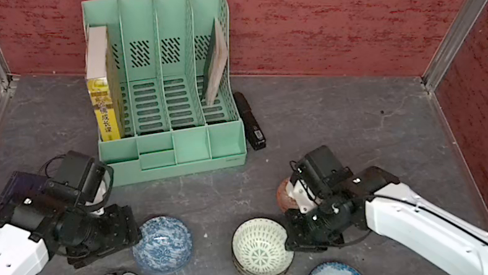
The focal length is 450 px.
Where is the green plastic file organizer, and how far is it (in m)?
(170, 70), 1.224 m
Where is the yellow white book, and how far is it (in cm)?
(96, 38), 93.3 cm
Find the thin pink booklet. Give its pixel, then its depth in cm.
(221, 48), 104.0 cm
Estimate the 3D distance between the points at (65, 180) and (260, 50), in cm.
73.2
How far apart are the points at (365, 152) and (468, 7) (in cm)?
42.0
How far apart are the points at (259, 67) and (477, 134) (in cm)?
56.0
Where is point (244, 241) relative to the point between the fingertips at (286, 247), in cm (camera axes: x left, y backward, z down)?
7.9, -2.3, -0.6
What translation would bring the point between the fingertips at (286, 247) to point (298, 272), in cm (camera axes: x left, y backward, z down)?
-3.2, -4.4, 6.2
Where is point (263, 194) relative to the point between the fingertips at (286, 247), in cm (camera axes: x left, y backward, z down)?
2.1, -15.4, -7.4
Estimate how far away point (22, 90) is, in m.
1.207
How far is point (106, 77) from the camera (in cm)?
86.3
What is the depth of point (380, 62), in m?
1.235
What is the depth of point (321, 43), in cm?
119.1
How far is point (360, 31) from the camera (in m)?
1.158
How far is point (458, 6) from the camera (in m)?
1.092
